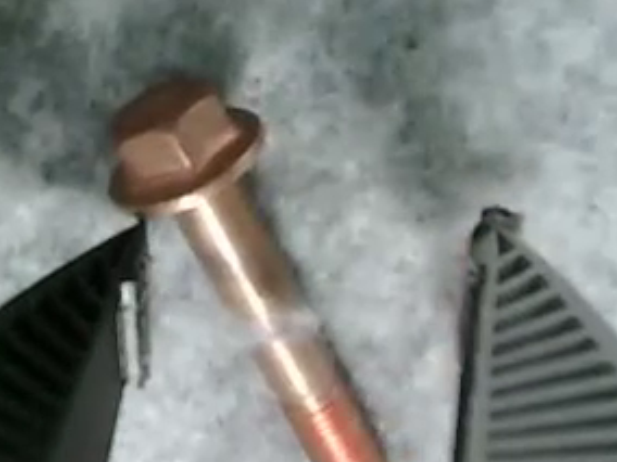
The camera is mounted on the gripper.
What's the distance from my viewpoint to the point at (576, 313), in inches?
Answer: 4.5
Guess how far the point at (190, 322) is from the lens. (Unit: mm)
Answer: 151
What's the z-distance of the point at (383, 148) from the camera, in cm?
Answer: 14.9
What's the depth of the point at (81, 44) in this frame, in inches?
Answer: 5.1
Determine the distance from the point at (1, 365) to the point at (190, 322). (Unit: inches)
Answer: 1.9
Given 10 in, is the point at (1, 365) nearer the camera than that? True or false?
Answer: true
